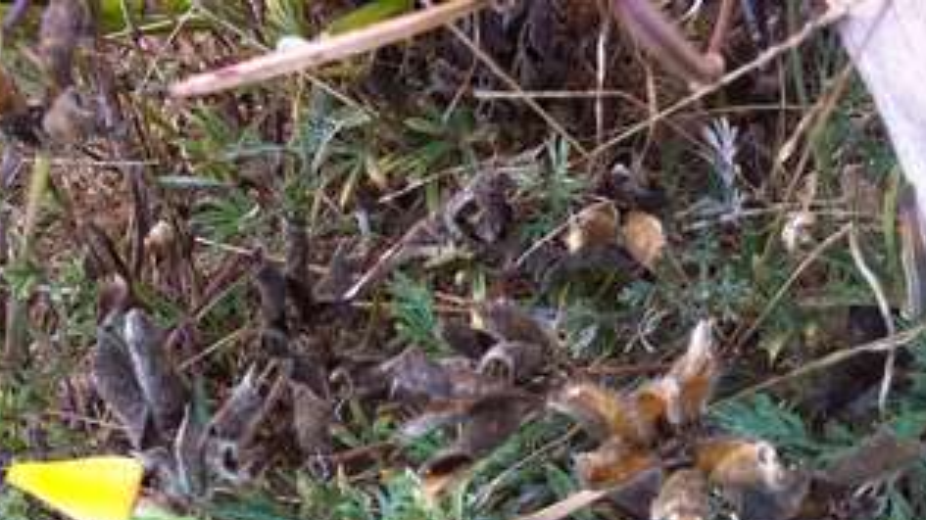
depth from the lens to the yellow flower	0.60 m
